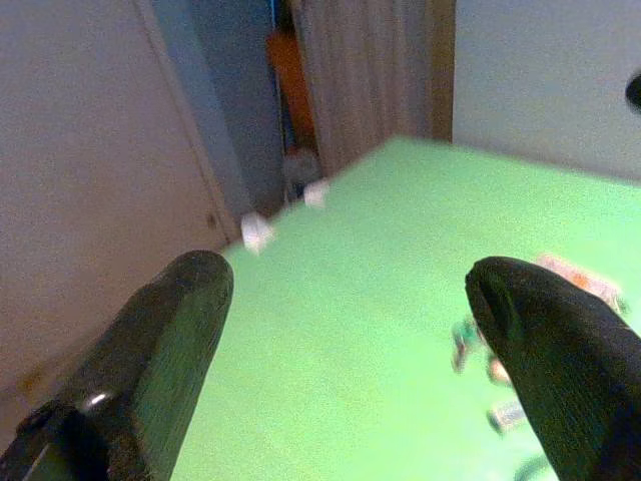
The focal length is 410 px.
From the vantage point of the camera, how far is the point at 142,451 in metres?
0.06

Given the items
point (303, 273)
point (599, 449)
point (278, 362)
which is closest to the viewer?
point (599, 449)

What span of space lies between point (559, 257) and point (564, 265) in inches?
0.53

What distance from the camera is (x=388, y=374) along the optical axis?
1.183ft

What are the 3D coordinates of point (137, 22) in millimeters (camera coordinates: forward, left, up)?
(976, 463, 535)

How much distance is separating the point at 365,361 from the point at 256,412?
10.6cm

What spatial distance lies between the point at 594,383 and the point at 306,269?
1.417 feet

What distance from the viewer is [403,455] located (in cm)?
30.6

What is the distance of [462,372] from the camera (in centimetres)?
35.0

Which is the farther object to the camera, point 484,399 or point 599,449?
point 484,399

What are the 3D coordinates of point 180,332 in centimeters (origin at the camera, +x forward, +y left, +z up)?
(7.1, 2.6, -1.6)

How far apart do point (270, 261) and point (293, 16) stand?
2.244 feet

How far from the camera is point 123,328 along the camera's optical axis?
2.61 inches

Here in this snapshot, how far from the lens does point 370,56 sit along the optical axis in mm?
857

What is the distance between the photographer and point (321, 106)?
103.8 centimetres

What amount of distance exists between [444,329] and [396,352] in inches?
2.07

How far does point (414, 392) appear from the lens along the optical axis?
0.34m

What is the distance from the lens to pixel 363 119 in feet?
3.17

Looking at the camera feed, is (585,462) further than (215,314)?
No

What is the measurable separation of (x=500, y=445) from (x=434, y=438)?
0.05m

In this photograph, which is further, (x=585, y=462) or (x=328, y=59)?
(x=328, y=59)

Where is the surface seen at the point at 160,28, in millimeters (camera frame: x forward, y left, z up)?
(1016, 423, 541)

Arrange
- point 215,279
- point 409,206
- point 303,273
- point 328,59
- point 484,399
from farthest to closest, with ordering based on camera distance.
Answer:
point 328,59 > point 409,206 > point 303,273 > point 484,399 > point 215,279
